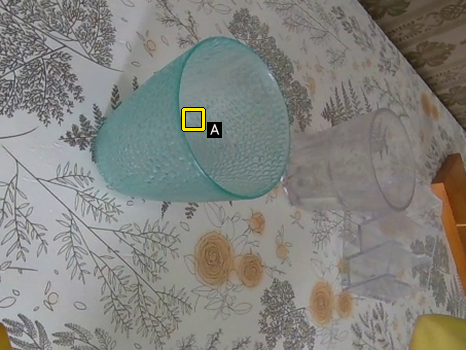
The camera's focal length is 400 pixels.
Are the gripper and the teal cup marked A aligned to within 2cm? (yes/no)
Yes
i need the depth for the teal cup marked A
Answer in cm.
About 25.2cm
